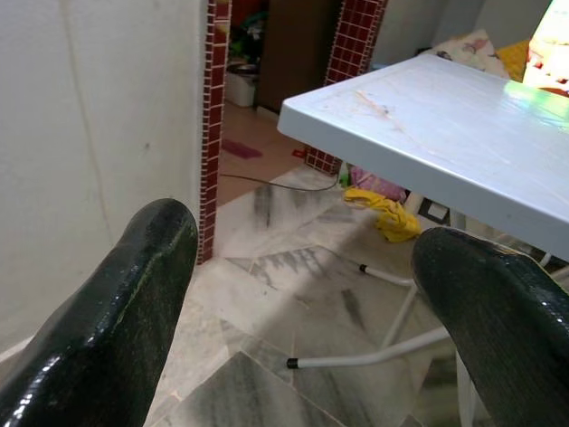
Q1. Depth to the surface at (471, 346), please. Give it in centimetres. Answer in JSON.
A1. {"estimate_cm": 8.0}

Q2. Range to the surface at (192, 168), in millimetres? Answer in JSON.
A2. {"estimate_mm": 1044}

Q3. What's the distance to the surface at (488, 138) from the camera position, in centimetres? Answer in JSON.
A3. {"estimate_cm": 57.0}

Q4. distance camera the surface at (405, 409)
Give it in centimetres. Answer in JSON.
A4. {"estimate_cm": 96.2}

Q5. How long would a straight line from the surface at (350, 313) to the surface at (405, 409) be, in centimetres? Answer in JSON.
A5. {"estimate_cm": 31.7}

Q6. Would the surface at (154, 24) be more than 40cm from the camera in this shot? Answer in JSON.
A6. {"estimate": true}

